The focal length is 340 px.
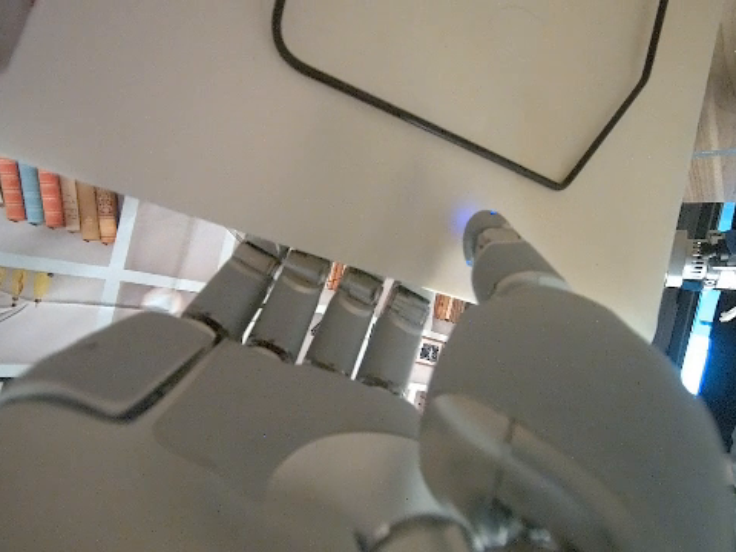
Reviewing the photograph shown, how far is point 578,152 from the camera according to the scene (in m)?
0.164

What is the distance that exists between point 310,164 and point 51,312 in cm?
52.8

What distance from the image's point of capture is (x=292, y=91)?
0.120 metres

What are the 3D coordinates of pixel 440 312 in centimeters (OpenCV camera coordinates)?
(20.5, 9.7, 99.2)

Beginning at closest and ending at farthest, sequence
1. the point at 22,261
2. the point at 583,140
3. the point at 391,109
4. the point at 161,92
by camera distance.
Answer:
1. the point at 161,92
2. the point at 391,109
3. the point at 583,140
4. the point at 22,261

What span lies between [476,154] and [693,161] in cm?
59.1

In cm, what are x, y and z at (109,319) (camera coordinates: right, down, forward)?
(-38.5, 6.0, 48.1)

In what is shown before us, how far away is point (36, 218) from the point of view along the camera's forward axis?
420 mm

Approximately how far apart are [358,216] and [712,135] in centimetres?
57.8

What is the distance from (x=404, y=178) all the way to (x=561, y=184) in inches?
3.02

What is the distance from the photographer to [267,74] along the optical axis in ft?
0.383

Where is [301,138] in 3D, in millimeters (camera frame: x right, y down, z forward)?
(-24, -45, 122)

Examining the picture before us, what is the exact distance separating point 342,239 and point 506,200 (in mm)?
75

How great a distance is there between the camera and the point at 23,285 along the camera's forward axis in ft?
1.374

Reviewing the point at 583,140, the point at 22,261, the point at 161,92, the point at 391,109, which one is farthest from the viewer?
the point at 22,261

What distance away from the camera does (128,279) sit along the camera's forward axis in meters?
0.490

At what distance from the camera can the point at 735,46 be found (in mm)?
340

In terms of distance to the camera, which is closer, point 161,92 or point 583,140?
point 161,92

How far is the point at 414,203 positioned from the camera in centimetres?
13.7

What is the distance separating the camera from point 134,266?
0.493 meters

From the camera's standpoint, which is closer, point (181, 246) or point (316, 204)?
point (316, 204)

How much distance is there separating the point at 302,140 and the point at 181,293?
0.510 m

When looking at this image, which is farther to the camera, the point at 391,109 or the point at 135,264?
the point at 135,264
